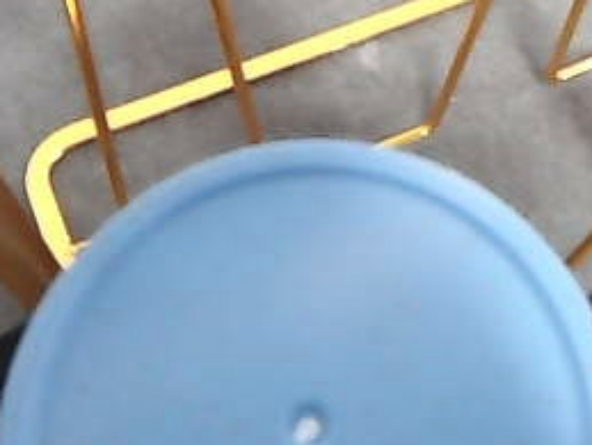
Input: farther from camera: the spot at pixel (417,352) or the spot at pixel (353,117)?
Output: the spot at pixel (353,117)
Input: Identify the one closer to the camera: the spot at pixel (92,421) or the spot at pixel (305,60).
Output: the spot at pixel (92,421)
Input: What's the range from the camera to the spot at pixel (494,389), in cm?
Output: 9.4 centimeters
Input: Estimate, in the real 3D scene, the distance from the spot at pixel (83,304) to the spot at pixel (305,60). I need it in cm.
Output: 19.2 centimeters
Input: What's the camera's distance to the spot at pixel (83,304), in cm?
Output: 9.6 centimeters
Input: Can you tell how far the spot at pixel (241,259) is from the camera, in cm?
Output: 9.8 centimeters
